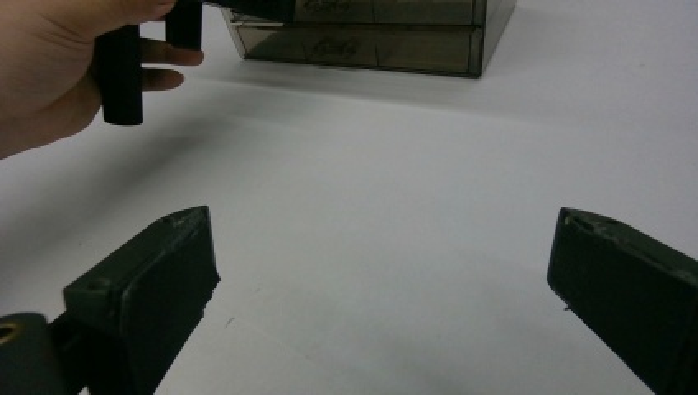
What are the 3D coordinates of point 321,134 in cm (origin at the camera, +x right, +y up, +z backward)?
(-1.8, 4.4, -24.8)

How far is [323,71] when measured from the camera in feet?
1.02

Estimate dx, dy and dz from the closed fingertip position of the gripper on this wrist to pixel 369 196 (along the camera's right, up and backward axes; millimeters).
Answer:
(3, 9, -87)

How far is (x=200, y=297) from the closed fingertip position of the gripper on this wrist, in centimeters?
5.5

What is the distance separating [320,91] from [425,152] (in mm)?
117

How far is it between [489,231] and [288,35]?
0.24m

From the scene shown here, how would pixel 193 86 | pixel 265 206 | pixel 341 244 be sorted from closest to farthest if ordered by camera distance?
pixel 341 244
pixel 265 206
pixel 193 86

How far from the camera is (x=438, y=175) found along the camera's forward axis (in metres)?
0.20

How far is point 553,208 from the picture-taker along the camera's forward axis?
0.17 m

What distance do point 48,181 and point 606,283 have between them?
0.35 metres

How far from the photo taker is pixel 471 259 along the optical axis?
16.0cm

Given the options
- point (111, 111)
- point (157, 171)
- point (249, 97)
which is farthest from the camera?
point (249, 97)

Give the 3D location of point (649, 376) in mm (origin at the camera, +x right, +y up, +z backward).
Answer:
(58, -34, -68)

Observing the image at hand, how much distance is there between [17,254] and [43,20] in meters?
0.14

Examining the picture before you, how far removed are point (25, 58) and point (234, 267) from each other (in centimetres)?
14.2

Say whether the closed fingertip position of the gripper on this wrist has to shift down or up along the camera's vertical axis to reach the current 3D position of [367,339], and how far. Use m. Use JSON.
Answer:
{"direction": "down", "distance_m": 0.049}

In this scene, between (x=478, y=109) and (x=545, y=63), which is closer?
(x=478, y=109)

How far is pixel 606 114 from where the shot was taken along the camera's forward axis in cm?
20.7

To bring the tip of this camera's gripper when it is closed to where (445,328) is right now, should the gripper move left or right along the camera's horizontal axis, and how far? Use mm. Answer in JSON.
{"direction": "right", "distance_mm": 30}

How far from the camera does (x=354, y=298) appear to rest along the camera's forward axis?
0.16 m

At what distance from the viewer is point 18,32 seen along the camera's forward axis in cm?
16.6

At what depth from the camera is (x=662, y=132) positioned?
0.19 meters

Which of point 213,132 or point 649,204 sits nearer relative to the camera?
point 649,204

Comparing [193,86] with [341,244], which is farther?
[193,86]

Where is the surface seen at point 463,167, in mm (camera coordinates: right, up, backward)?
(65, 17, -200)

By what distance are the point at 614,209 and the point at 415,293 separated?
0.10 metres

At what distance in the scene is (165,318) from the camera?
0.222 feet
